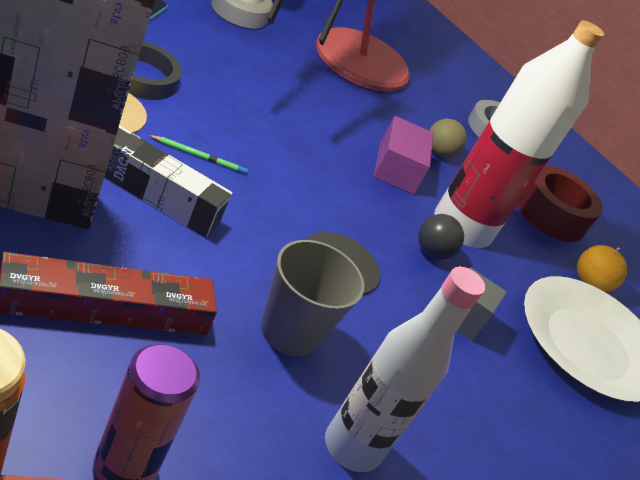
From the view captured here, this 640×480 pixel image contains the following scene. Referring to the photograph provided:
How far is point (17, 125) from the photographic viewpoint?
81.4 centimetres

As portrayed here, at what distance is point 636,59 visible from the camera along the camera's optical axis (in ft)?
13.057

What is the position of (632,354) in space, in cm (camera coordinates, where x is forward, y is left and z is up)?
(109.1, -39.2, -14.4)

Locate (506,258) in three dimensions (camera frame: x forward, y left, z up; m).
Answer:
(1.153, -0.247, -0.025)

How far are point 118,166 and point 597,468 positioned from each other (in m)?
0.611

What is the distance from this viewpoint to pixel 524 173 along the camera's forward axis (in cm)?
106.4

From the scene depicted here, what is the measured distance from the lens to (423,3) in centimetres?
168.1

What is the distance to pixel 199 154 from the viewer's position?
105.6 centimetres

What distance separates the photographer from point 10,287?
76.4cm

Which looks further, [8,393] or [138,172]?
[138,172]

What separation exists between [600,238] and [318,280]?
1.856 feet

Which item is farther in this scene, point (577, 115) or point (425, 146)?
point (425, 146)

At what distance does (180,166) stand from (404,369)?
0.376 m

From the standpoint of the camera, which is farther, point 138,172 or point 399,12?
point 399,12

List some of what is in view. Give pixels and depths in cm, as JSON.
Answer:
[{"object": "box", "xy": [166, 183], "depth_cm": 94.0}, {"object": "cup", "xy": [317, 281], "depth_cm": 90.3}]

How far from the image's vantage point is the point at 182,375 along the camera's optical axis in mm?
638

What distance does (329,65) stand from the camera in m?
1.340

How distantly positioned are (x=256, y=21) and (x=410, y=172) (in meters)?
0.373
